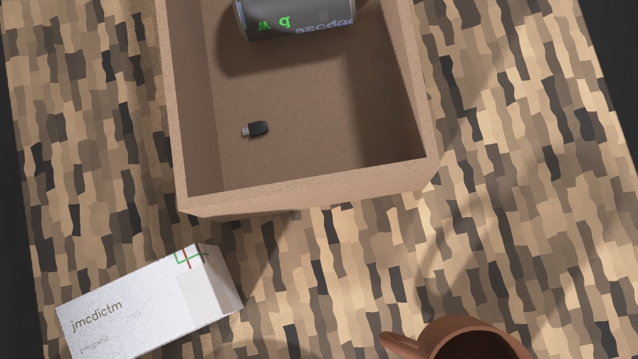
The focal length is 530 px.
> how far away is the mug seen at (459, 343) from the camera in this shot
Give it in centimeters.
approximately 48cm
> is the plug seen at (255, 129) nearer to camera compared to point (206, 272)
no
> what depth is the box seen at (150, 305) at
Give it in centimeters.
approximately 44cm
